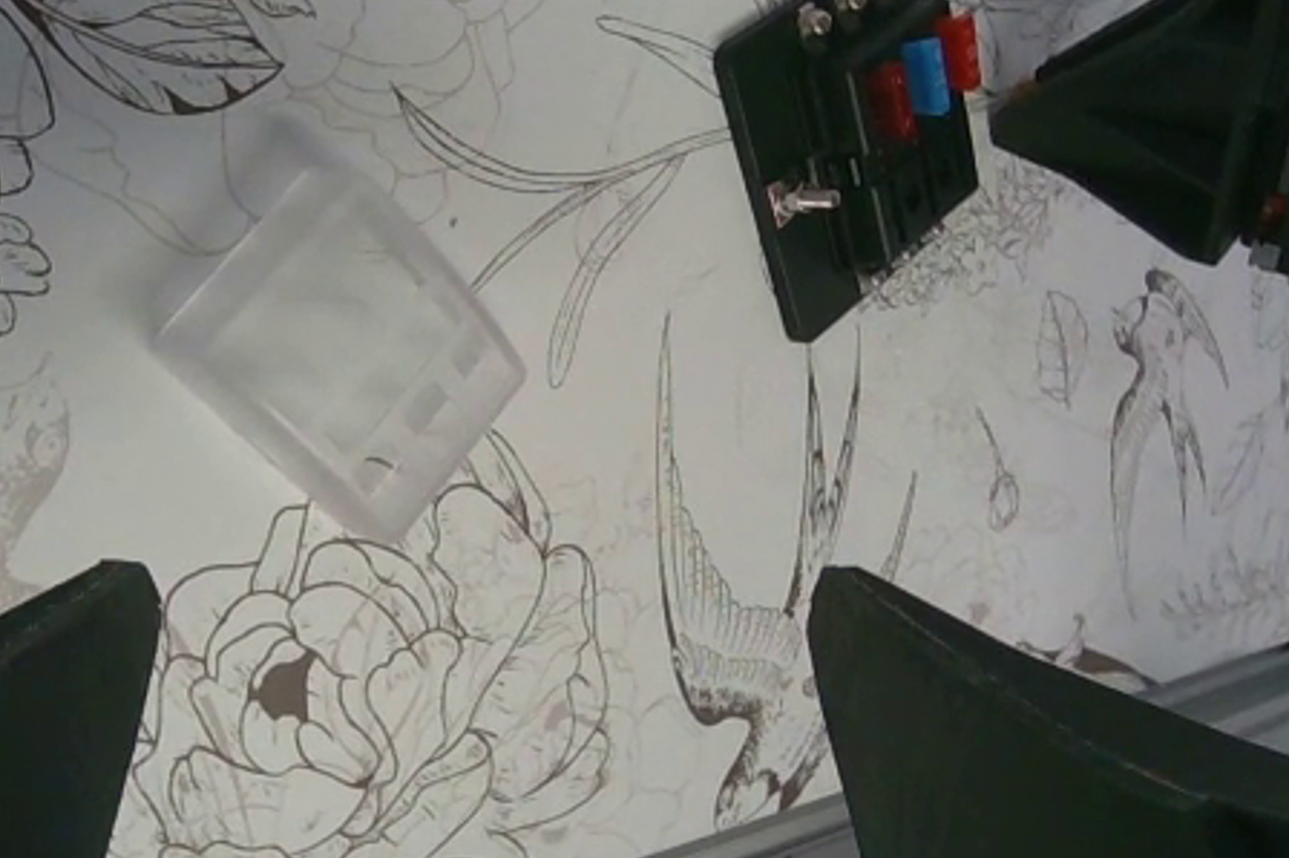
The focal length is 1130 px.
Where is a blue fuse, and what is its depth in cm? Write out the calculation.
Pixel: (930, 93)
Edges: (920, 42), (932, 113)
Size in pixels = √((932 - 920)² + (113 - 42)²) = 72 px
Physical size ≈ 1.8 cm
Depth = focal length × physical size / size in pixels = 1130 × 1.8 / 72 = 28.2 cm
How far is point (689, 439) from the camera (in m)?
0.30
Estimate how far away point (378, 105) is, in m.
0.22
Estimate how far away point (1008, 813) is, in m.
0.09
